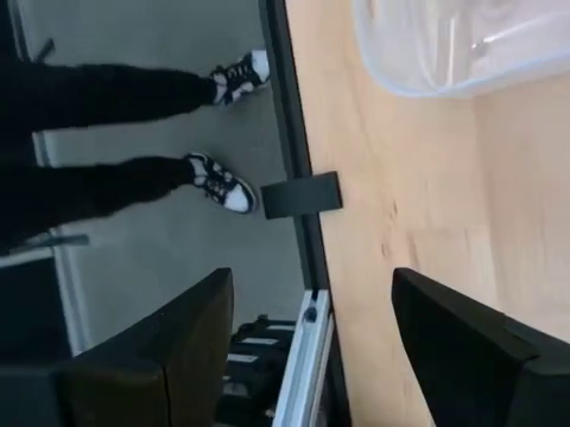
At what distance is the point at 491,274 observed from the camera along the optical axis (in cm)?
21.7

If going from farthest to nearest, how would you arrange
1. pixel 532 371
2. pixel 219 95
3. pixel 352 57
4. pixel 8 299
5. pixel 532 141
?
pixel 8 299 > pixel 219 95 > pixel 352 57 > pixel 532 141 > pixel 532 371

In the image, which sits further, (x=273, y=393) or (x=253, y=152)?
(x=253, y=152)

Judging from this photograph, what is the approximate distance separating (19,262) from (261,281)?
1138 millimetres

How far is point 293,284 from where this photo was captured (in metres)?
1.207

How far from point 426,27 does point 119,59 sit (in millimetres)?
1564

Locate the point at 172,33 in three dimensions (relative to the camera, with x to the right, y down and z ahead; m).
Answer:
(-0.395, -0.633, 1.345)

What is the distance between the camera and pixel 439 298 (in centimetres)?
8.4

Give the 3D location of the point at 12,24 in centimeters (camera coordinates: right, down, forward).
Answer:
(-130.7, -90.9, 181.7)

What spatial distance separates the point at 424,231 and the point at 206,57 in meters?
1.232

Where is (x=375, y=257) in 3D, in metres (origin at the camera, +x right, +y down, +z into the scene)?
(0.059, 0.029, 0.249)

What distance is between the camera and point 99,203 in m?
0.933

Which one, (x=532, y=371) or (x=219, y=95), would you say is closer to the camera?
(x=532, y=371)

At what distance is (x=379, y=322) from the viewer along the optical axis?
253mm

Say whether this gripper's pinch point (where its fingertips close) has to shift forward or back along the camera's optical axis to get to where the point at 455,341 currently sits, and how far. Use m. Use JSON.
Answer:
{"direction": "back", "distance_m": 0.034}

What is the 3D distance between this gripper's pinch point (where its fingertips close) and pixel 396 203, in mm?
144

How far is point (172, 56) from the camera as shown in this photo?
1.358 meters

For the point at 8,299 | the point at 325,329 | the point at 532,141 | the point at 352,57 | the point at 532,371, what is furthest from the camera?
the point at 8,299

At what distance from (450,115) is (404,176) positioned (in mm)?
42

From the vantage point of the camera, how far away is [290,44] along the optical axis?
26.1cm

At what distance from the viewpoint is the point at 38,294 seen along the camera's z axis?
67.58 inches

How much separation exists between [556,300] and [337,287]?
0.409 ft

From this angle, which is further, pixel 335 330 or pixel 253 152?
pixel 253 152

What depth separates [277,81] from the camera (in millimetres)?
267

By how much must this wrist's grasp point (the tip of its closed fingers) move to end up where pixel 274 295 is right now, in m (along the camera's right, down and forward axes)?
(-0.042, 0.250, 1.143)

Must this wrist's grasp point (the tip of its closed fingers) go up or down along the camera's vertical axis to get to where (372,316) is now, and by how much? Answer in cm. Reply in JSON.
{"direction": "down", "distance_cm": 4.9}

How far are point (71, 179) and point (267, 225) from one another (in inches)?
22.54
